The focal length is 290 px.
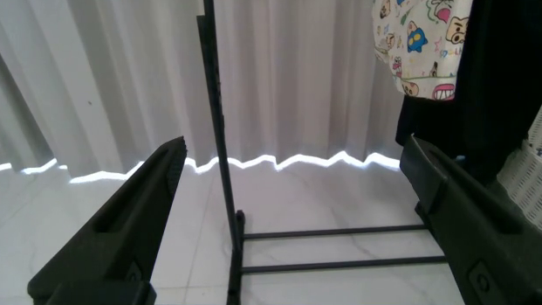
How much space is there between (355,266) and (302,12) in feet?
2.978

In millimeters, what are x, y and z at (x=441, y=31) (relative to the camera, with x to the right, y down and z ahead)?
(322, -227, 532)

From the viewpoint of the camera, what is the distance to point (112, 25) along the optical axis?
3.385 ft

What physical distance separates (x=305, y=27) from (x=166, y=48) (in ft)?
1.745

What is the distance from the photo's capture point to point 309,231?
39.98 inches

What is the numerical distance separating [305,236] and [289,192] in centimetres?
23.9

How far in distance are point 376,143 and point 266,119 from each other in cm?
52.2

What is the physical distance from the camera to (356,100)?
3.959 ft

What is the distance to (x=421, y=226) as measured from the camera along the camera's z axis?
101.9 centimetres

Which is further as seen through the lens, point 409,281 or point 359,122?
point 359,122

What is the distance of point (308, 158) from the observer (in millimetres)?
1390

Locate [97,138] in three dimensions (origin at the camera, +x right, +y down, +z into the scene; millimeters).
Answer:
(-725, -58, 1189)

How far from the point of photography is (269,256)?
3.070 ft

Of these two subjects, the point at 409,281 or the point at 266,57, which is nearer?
the point at 409,281

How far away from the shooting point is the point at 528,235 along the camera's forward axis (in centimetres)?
11.0

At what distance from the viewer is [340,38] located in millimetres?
1083

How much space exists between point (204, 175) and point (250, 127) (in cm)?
29.5

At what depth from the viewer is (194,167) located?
1320mm

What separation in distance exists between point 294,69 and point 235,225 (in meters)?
0.676

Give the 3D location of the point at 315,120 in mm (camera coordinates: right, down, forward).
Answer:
(202, -143, 1277)

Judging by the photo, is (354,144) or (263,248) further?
(354,144)
